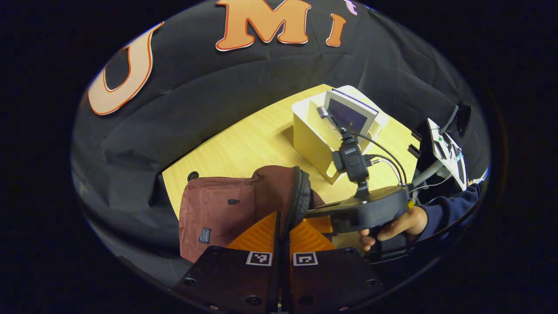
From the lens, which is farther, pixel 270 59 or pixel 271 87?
pixel 271 87

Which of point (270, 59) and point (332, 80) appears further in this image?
point (332, 80)

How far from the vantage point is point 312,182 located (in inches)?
17.59

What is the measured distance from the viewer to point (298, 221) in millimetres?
118

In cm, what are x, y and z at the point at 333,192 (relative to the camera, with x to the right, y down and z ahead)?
(18.6, 12.2, 42.5)

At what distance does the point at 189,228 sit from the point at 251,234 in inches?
12.34

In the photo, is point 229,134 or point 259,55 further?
point 229,134

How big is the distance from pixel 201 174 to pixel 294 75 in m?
0.628

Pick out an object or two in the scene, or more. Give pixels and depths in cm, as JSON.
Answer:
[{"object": "schoolbag", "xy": [218, 205], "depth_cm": 32.0}, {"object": "cream bookshelf", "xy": [311, 139], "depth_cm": 38.8}, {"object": "tabletop", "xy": [253, 139], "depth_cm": 55.6}]

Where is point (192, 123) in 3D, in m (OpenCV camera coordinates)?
(-0.302, -0.148, 0.415)

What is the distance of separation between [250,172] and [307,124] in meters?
0.260

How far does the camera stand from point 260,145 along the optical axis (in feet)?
1.768

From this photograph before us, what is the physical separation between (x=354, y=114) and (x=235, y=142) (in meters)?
0.452

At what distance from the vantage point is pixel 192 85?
0.965 feet

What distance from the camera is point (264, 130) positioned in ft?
1.914

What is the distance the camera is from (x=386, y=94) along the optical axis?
2.348ft

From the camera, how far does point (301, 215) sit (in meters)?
0.123

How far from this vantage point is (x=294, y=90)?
0.660m
